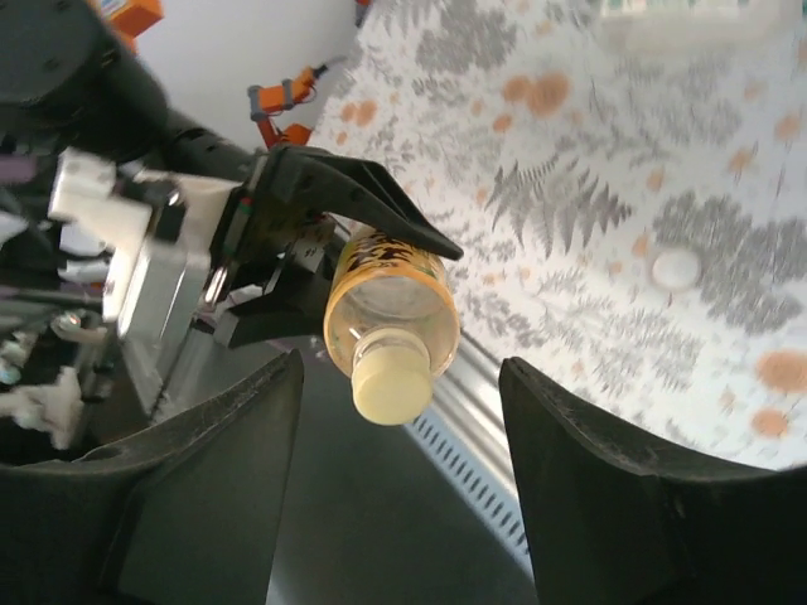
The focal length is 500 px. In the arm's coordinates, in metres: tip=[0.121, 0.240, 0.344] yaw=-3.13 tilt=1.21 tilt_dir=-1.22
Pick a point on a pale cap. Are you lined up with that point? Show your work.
Pale cap: pixel (392, 382)
Where the gripper would land if it went straight down: (679, 390)
Gap right in the picture ≈ -0.023 m
Gap up in the picture ≈ -0.004 m
Picture right, in the arm's axes = (cos(yaw), sin(yaw)) = (cos(-3.13), sin(-3.13)) = (-1.000, -0.012)
Picture up, in the arm's axes = (-sin(yaw), cos(yaw)) = (0.012, -1.000)
Move = gap right * picture right + gap up * picture up = -0.023 * (-1.000, -0.012) + (-0.004) * (0.012, -1.000) = (0.023, 0.004) m
New position = tip + move = (0.121, 0.240) + (0.023, 0.004) = (0.144, 0.244) m
Distance to move = sqrt(0.023^2 + 0.004^2) = 0.023 m
Lined up (within 0.02 m)? 0.023 >= 0.02, so no
